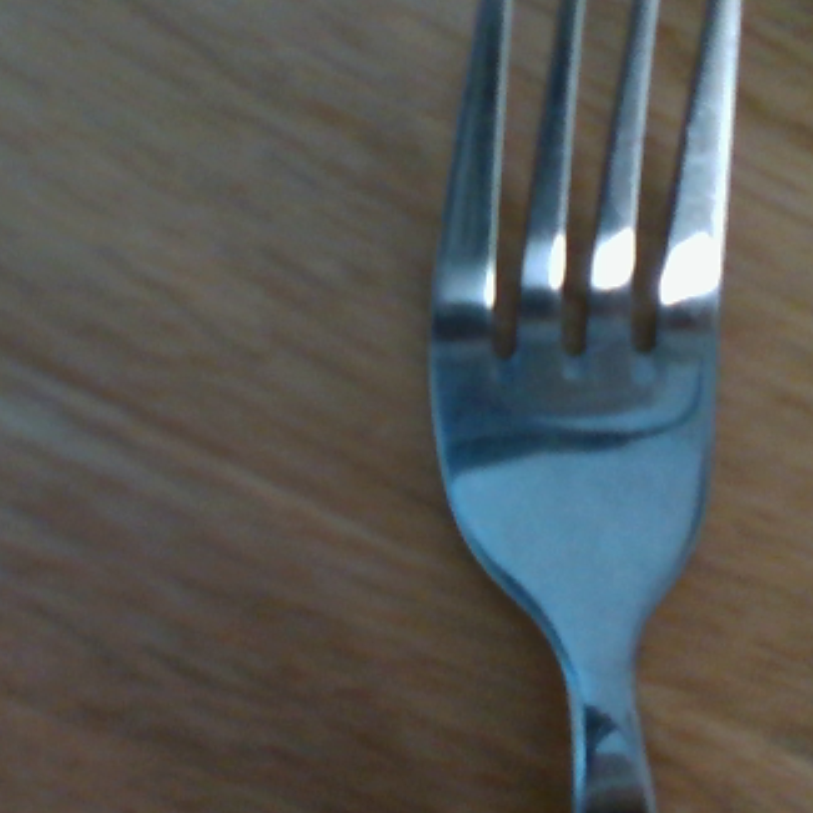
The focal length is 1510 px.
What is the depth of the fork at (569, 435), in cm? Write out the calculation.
Physical size: about 2.5 cm
Edge pixels: (434, 428), (711, 444)
Size in pixels = sqrt((711 - 434)^2 + (444 - 428)^2) = 277 px
Depth = focal length * physical size / size in pixels = 1510 * 2.5 / 277 = 13.6 cm
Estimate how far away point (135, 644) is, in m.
0.142
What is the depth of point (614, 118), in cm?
14.3
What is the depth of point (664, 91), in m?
0.145
